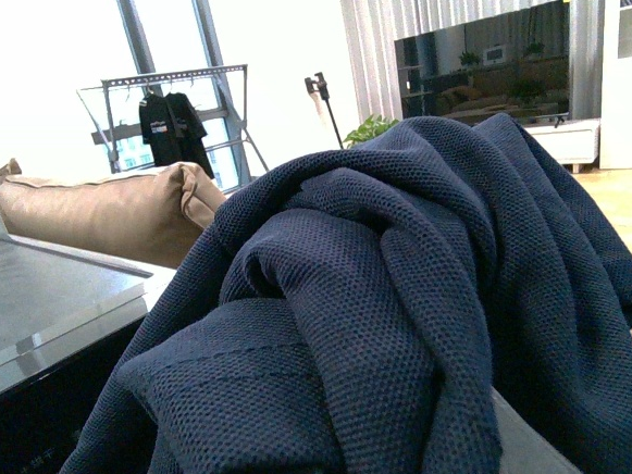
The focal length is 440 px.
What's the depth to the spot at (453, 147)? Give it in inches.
4.0 in.
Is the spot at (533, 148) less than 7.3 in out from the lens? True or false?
True.
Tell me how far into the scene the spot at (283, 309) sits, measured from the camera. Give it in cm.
7.3 cm.
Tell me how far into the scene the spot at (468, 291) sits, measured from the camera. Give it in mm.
65 mm.
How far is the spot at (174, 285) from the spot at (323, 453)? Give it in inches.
2.1 in.
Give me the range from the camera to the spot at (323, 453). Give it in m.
0.057 m.
